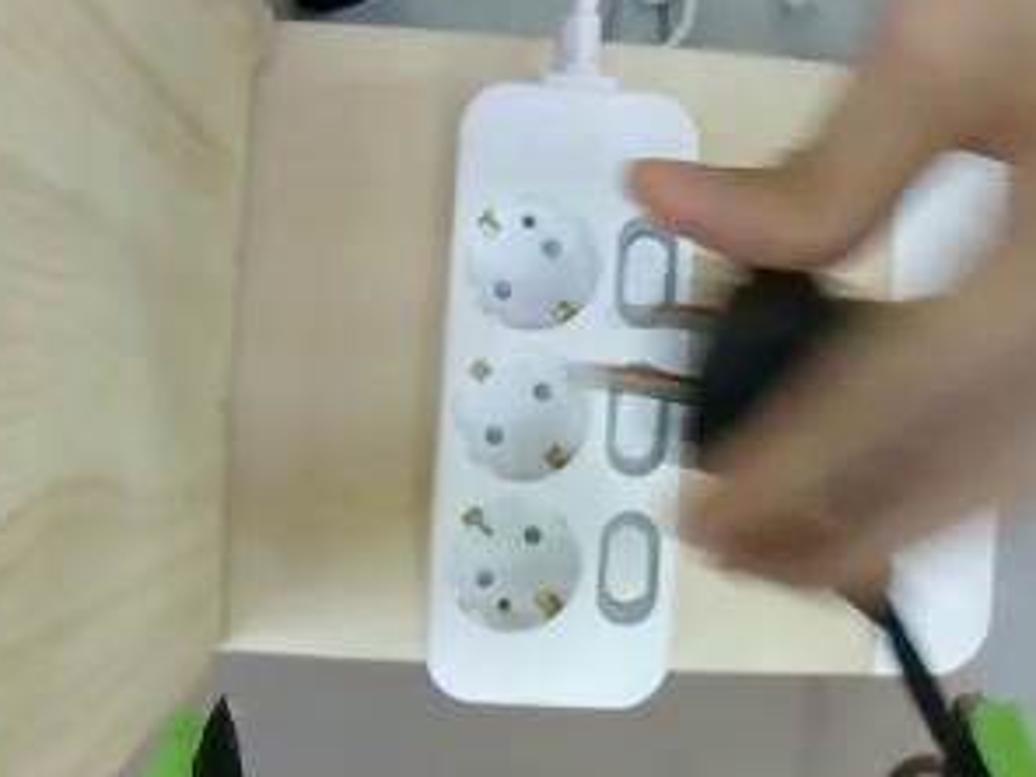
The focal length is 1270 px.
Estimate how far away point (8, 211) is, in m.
0.174
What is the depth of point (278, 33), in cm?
38.3
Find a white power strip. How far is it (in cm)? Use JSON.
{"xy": [554, 463], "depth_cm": 35.2}
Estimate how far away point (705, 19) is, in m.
1.365
